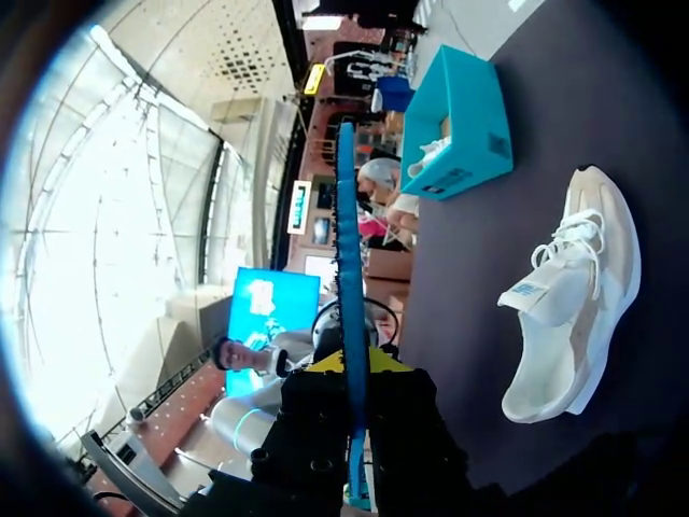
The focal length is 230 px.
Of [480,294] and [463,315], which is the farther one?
[463,315]

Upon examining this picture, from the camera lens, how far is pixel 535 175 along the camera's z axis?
0.881 feet

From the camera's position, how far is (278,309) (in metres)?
1.482

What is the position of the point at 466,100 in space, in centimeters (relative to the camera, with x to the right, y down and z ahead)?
(19.9, -30.5, 30.4)

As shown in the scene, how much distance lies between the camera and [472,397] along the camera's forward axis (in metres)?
0.379

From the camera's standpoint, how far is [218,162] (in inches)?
208.09

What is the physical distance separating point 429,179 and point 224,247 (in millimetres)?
6707

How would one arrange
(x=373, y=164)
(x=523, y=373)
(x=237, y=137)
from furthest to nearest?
(x=237, y=137)
(x=373, y=164)
(x=523, y=373)

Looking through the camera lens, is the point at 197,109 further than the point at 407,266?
Yes

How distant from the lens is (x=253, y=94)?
15.598 ft

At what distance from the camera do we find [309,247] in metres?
6.808

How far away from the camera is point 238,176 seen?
5.547m

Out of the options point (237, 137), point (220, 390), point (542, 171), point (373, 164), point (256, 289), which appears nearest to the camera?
point (542, 171)

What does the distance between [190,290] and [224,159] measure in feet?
12.752

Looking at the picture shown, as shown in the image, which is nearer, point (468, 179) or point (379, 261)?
point (468, 179)

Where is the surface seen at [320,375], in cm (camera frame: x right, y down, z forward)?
(-1.5, 4.1, 7.6)

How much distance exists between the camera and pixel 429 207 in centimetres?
78.9

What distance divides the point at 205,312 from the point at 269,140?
5.132 metres

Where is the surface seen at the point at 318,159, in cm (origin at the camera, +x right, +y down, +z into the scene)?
(-133.4, -339.8, 670.7)

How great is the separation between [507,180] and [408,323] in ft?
2.278

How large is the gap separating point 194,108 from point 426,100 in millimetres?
6843

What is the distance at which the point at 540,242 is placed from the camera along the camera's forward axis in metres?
0.267

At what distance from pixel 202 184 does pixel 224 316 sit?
12.765 feet
